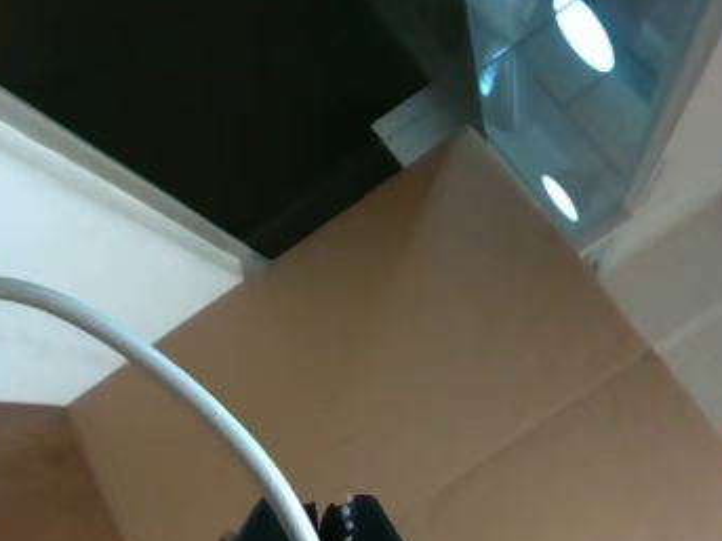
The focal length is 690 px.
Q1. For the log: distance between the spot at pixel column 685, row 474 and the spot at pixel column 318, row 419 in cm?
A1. 48.1

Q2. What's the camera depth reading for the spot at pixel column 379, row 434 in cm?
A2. 95.8

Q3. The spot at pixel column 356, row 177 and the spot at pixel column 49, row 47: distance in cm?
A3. 56.5

